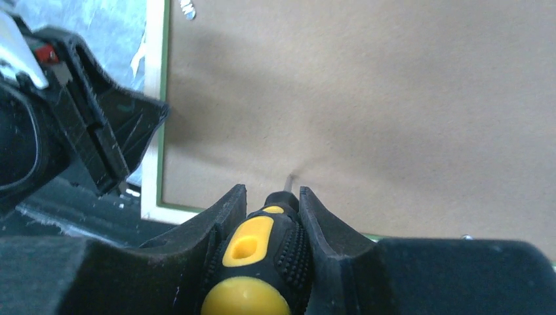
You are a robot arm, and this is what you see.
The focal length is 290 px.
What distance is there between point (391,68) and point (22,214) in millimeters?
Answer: 395 mm
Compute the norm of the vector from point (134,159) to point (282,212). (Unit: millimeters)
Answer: 157 mm
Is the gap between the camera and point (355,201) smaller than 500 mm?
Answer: Yes
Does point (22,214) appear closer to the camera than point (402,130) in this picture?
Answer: No
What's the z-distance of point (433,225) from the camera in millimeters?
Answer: 261 mm
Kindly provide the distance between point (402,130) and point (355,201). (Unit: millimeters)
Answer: 75 mm
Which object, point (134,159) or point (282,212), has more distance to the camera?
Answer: Point (134,159)
